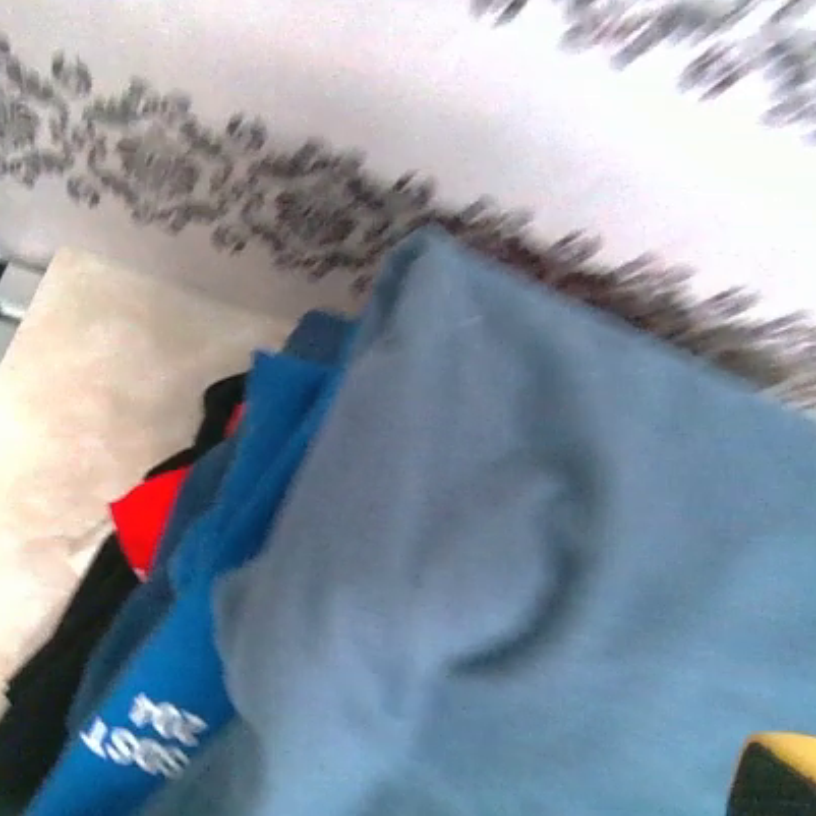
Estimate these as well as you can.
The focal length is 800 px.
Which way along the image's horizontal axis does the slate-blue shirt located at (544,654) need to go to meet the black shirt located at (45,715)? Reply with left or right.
left
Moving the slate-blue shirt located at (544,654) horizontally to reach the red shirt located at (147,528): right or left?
left
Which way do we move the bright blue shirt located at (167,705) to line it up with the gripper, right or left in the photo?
right
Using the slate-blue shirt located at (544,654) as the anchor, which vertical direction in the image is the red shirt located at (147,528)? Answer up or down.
up
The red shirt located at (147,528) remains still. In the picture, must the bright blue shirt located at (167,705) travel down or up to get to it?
up
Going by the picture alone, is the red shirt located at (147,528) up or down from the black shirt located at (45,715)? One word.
up
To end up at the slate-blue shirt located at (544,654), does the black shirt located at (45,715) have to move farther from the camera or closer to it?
closer
